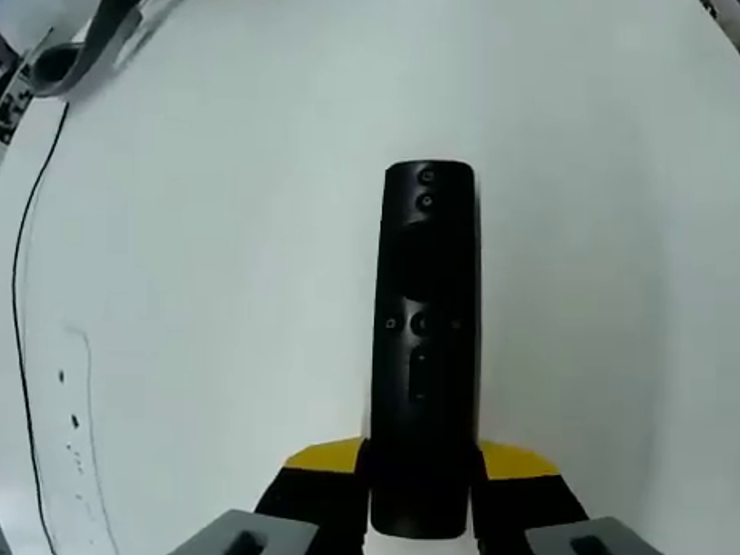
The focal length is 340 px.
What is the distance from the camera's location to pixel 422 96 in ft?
0.508

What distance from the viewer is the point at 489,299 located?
128mm

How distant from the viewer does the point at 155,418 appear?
0.461 ft

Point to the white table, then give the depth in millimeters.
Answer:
(614, 181), 130 millimeters

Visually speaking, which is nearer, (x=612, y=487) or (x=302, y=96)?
(x=612, y=487)

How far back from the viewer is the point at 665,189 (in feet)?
0.406

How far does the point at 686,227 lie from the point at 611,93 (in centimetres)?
9.2

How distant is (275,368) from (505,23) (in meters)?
0.243

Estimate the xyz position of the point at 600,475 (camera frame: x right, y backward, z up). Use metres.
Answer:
(0.096, -0.102, -0.089)

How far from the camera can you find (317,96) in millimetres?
165

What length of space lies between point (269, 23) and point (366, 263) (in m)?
0.208

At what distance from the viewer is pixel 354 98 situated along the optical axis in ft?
0.527

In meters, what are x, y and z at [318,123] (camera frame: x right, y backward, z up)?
(-0.028, -0.160, 0.078)

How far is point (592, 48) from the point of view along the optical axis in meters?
0.150

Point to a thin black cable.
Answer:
[18, 338]

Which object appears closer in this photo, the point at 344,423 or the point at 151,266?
the point at 344,423

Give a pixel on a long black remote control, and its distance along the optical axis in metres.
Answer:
(424, 343), 0.109 metres

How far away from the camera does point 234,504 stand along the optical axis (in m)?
0.125

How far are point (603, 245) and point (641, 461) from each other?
10.6 cm

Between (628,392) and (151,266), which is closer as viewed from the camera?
(628,392)
